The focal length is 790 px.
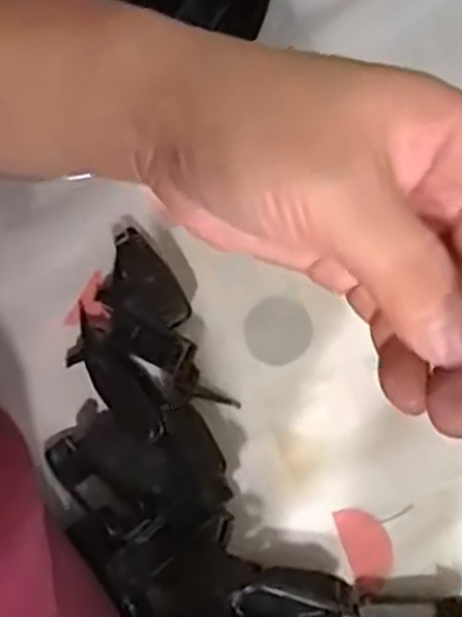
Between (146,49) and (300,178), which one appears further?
(146,49)

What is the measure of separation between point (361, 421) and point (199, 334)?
86mm

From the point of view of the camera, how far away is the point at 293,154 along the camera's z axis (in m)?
0.178

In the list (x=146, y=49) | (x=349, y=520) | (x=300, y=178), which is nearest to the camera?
(x=300, y=178)

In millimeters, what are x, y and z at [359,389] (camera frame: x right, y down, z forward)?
(60, 37, 372)

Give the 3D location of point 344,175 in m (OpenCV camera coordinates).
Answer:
(0.025, -0.030, 0.174)

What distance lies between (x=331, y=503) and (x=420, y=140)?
0.733ft

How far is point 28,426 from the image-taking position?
15.04 inches

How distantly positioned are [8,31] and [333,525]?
0.833ft

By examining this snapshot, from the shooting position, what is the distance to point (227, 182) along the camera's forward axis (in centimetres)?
18.0

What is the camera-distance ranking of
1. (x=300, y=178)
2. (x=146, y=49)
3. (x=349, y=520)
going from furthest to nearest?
(x=349, y=520) → (x=146, y=49) → (x=300, y=178)

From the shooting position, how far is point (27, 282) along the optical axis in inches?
15.29

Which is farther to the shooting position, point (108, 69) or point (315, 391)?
point (315, 391)

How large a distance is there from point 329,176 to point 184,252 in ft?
0.707

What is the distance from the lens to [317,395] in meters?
0.375

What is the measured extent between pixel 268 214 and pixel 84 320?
0.217 m

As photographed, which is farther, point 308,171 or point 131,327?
point 131,327

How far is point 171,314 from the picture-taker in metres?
0.372

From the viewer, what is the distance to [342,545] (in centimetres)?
36.7

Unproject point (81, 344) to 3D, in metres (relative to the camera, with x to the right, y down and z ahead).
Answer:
(-0.069, 0.016, 0.384)

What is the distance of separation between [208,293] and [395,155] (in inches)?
8.10

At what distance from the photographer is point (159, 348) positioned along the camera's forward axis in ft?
1.226

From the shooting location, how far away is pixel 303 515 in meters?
0.369
